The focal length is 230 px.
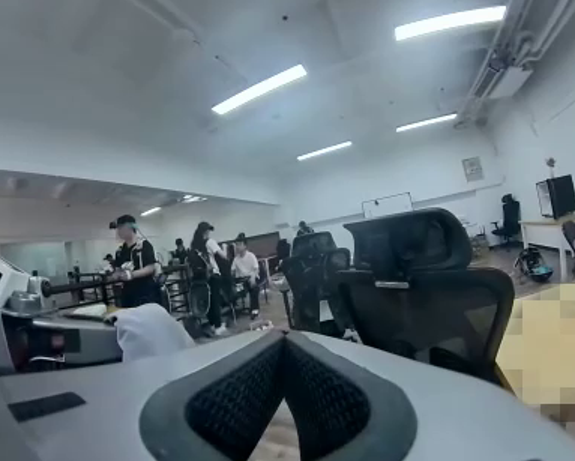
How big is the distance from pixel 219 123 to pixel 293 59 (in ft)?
6.307

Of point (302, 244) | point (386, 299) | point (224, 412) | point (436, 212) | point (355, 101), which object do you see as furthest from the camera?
point (355, 101)

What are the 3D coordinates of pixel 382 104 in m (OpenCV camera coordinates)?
(1.870, -2.471, 3.926)

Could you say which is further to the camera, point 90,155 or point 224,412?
point 90,155

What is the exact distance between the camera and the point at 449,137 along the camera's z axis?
4211 mm

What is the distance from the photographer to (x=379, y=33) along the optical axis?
2.335m

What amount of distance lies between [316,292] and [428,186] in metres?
4.323

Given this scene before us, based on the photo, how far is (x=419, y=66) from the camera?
2847 mm

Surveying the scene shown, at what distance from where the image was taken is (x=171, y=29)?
142.0 centimetres

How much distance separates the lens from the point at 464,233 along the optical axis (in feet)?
1.476

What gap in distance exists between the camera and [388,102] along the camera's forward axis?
12.702 ft

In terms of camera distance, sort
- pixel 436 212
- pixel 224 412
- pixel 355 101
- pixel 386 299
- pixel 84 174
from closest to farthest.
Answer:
pixel 224 412
pixel 436 212
pixel 386 299
pixel 84 174
pixel 355 101

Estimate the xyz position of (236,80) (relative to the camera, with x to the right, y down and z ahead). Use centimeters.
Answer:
(-76.8, -225.9, 299.0)

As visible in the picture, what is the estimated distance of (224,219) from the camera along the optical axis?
539.6 centimetres

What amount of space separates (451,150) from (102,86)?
653.2 cm

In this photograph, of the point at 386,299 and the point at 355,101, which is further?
the point at 355,101

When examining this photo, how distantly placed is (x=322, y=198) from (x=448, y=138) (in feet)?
10.796

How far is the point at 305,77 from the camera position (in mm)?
3105

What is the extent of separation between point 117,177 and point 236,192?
249.9cm

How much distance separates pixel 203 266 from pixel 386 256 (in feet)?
9.212

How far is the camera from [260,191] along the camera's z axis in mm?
5515

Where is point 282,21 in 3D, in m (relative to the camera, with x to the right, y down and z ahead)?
(-0.050, -2.519, 2.145)

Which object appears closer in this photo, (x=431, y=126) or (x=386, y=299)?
(x=386, y=299)
